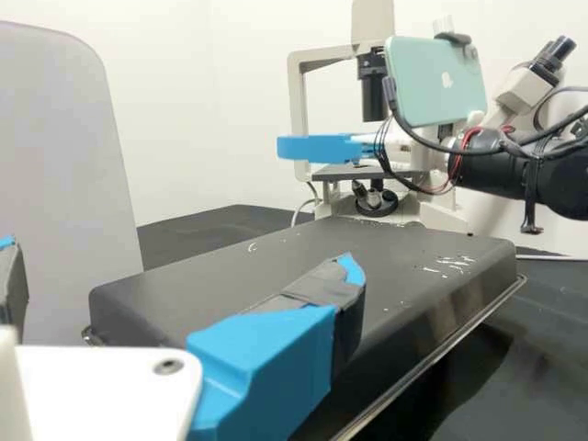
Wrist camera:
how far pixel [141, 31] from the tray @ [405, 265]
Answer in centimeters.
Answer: about 107.8 cm
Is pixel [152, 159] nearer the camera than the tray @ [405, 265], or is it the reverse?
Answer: the tray @ [405, 265]
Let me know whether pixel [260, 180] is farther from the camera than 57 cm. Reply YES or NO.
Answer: YES
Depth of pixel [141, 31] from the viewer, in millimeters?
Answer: about 1142 mm
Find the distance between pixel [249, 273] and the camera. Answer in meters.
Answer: about 0.400 m
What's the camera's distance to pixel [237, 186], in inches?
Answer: about 54.7 in
